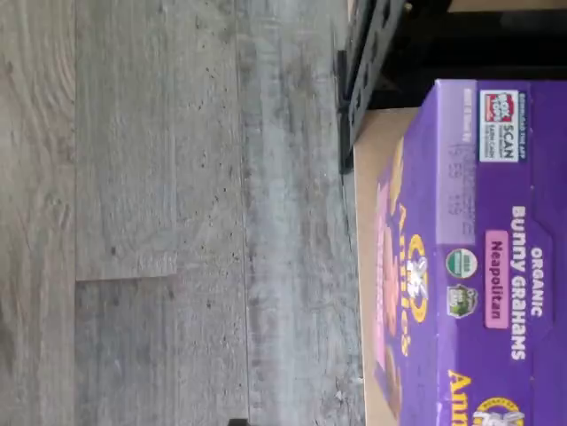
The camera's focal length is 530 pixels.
Quick one: the surface at (122, 120) or the surface at (458, 355), which is farther out from the camera?
surface at (122, 120)
Kindly provide the distance between the surface at (296, 236) and the surface at (193, 155). Measure in cm. A rough figure will do.
11
Say the depth of the surface at (157, 118). Measure in cm. A rough figure will do.
47
What's the camera's distance to the surface at (296, 236) (cm)? A rough figure will do.
45
